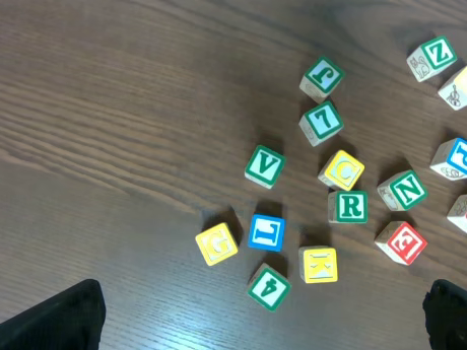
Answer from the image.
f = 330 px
<question>Mirror the photo across its vertical centre line. From the blue-framed cube at (267, 226), which way is the block at (432, 57) now, left or right? Answer in JSON.</question>
<answer>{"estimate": "left"}</answer>
<question>If the block at (432, 57) were pushed a little toward the right edge of the frame, would it get farther from the centre? Answer in JSON.</question>
<answer>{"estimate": "yes"}</answer>
